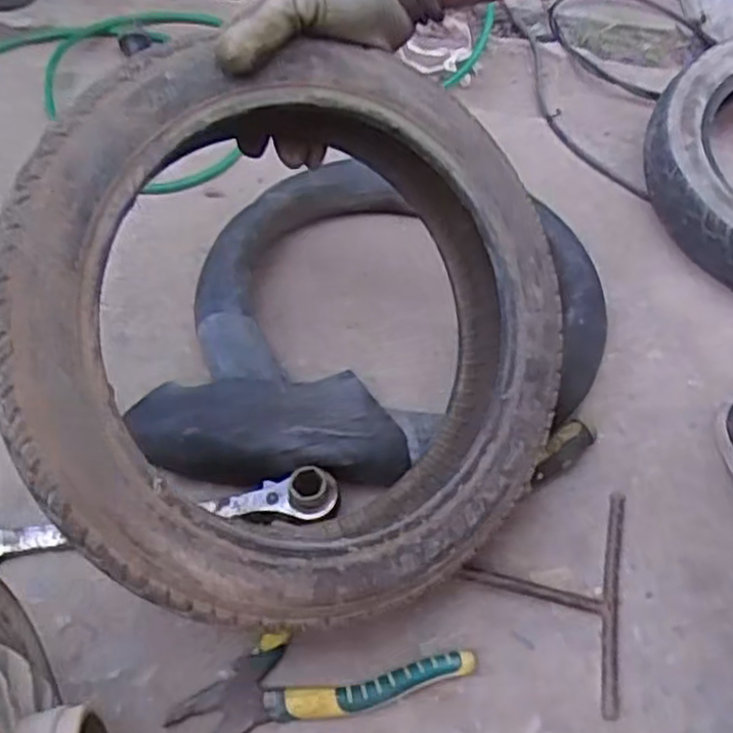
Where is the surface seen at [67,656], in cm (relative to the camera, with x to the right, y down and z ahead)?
(-19.6, 19.0, 50.5)

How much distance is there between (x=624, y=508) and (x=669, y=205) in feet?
1.01

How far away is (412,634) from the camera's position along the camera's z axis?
51.6 centimetres

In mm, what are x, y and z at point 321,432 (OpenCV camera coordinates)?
(-32, 47, 551)

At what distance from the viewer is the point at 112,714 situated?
492 millimetres

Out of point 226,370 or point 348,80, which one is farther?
point 226,370

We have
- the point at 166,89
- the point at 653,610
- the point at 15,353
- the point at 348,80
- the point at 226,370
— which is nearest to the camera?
the point at 15,353

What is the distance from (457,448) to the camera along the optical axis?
0.54 meters

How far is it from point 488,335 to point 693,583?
223 mm

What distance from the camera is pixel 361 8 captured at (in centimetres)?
44.5

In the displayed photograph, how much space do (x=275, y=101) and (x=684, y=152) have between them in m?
0.44

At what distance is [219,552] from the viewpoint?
0.41 m

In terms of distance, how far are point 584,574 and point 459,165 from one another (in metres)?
0.29

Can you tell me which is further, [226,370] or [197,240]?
[197,240]

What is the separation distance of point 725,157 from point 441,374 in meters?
0.45

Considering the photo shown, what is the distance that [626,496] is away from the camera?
1.899 feet

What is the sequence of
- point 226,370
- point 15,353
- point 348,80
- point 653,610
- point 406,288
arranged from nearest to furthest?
point 15,353
point 348,80
point 653,610
point 226,370
point 406,288

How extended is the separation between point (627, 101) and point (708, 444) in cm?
46.7

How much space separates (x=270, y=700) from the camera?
0.47 metres

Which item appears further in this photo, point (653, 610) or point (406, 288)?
point (406, 288)

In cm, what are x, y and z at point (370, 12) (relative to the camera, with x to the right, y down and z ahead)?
(0.2, -20.7, 45.0)

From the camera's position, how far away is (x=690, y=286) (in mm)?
696

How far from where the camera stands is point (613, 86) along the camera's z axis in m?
0.91
